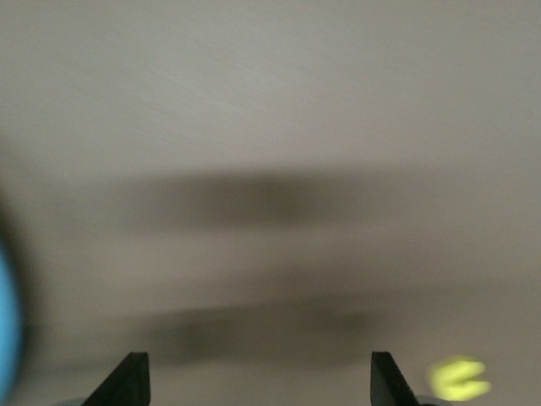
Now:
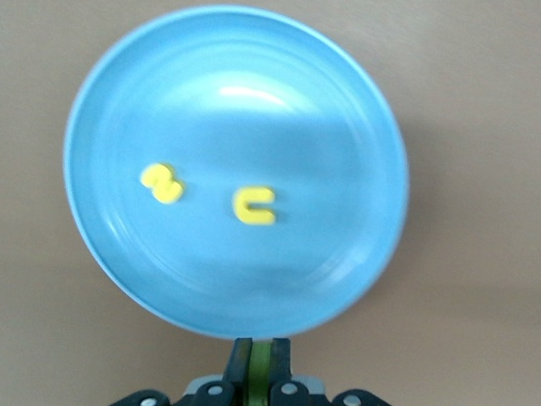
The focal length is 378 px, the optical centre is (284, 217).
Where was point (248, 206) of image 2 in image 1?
out of view
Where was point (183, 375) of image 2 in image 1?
out of view
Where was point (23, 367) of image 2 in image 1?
out of view
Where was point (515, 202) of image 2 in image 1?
[177, 239]
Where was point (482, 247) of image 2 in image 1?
[161, 298]
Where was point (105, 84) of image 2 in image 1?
out of view
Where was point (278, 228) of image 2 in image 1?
out of view
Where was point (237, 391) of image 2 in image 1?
on the gripper
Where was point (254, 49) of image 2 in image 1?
out of view
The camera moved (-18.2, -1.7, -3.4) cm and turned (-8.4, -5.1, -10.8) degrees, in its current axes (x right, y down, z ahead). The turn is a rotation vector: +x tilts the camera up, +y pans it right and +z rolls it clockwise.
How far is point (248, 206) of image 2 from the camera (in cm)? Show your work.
In image 1: out of view, so can't triangulate
Depth by eye ≈ 23.7 cm
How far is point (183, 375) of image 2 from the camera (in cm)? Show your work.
In image 1: out of view, so can't triangulate
Depth by eye ≈ 29.5 cm
